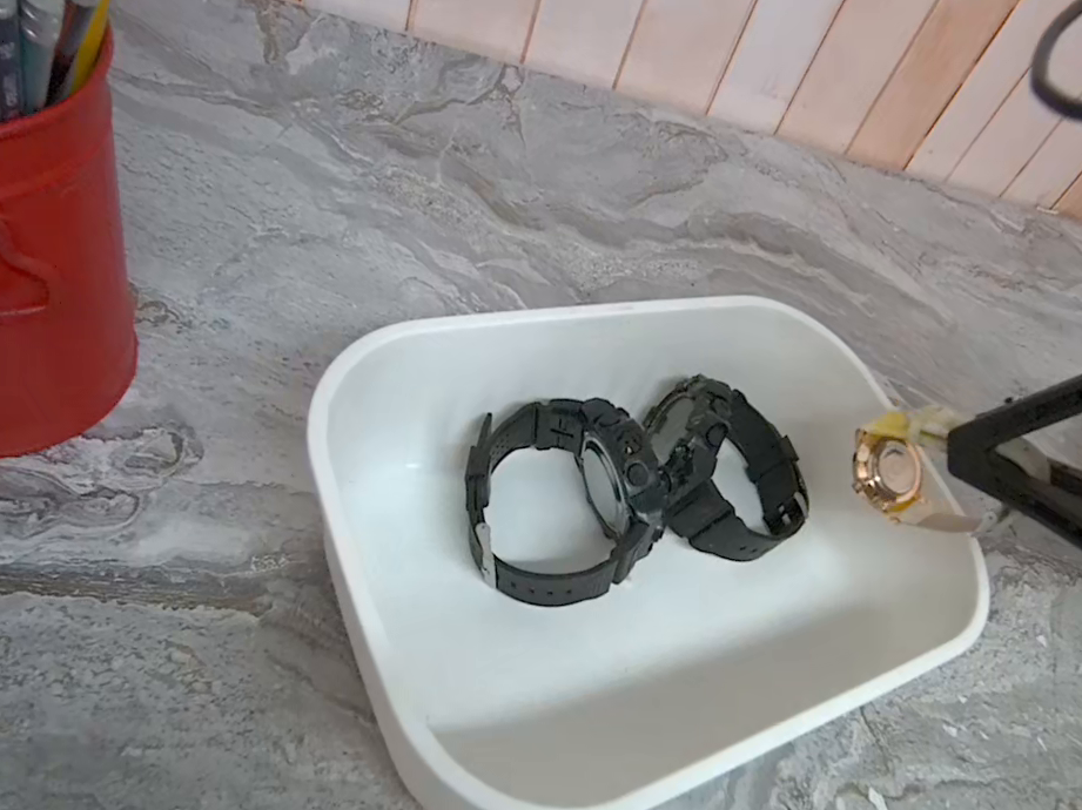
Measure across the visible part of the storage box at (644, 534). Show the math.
True span ≈ 16.2 cm
Edges: (566, 307), (726, 772)
Span in pixels = √((726 - 566)² + (772 - 307)²) = 492 px
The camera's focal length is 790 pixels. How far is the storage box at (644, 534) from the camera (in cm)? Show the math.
Distance from the camera = focal length × true span / span in pixels = 790 × 16.2 / 492 = 26.0 cm
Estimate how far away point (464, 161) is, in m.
0.417
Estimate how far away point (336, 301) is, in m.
0.338
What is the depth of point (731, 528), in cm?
32.0
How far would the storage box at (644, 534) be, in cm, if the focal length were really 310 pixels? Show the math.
Distance from the camera = focal length × true span / span in pixels = 310 × 16.2 / 492 = 10.2 cm
